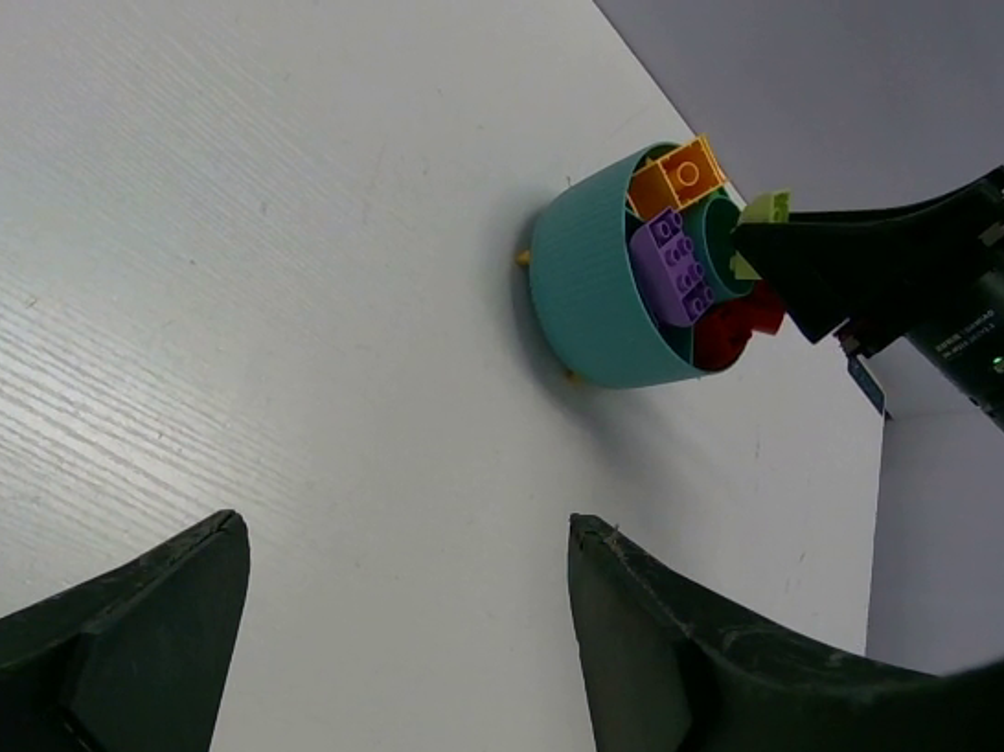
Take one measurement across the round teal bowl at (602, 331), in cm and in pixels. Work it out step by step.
True size ≈ 13.4 cm
Edges: (583, 181), (632, 386)
Size in the image = √((632 - 583)² + (386 - 181)²) = 211 px
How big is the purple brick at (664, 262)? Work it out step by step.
True size ≈ 6.2 cm
Edges: (647, 223), (691, 325)
Size in the image = √((691 - 647)² + (325 - 223)²) = 111 px
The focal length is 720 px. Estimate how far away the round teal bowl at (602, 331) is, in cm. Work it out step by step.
Distance = focal length · true size / size in the image = 720 · 13.4 / 211 = 45.7 cm
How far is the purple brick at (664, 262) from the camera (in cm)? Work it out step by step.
Distance = focal length · true size / size in the image = 720 · 6.2 / 111 = 40.2 cm
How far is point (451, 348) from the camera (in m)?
0.45
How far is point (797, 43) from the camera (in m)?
0.56
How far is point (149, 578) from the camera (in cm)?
10.3
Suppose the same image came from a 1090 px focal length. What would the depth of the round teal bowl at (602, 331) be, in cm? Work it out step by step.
Distance = focal length · true size / size in the image = 1090 · 13.4 / 211 = 69.2 cm
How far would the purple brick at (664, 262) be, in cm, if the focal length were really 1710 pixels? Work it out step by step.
Distance = focal length · true size / size in the image = 1710 · 6.2 / 111 = 95.5 cm
